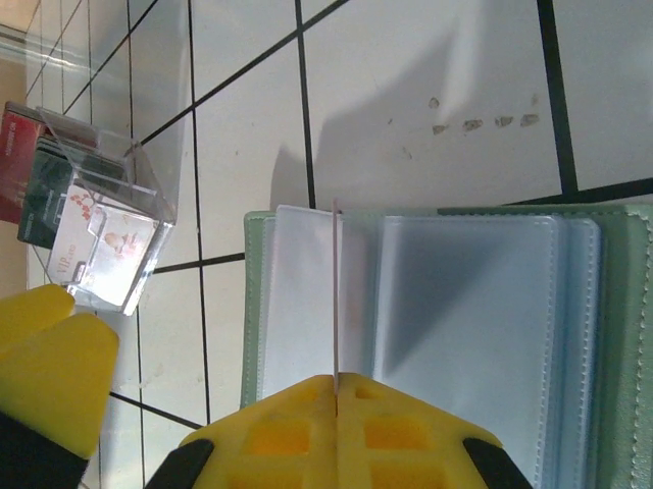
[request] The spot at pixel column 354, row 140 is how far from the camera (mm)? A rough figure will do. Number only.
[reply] 163
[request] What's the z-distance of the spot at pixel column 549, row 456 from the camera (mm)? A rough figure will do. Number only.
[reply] 105
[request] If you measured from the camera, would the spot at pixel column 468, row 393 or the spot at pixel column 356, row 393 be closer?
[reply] spot at pixel column 356, row 393
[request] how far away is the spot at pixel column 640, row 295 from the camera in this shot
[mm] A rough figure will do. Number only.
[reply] 98
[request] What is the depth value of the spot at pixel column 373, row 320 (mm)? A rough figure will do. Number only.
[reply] 146
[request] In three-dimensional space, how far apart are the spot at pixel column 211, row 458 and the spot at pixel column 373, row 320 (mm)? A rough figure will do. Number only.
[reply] 94
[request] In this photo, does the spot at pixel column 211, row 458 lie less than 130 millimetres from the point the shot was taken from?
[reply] yep
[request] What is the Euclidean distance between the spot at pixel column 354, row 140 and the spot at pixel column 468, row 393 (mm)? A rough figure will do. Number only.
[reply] 102
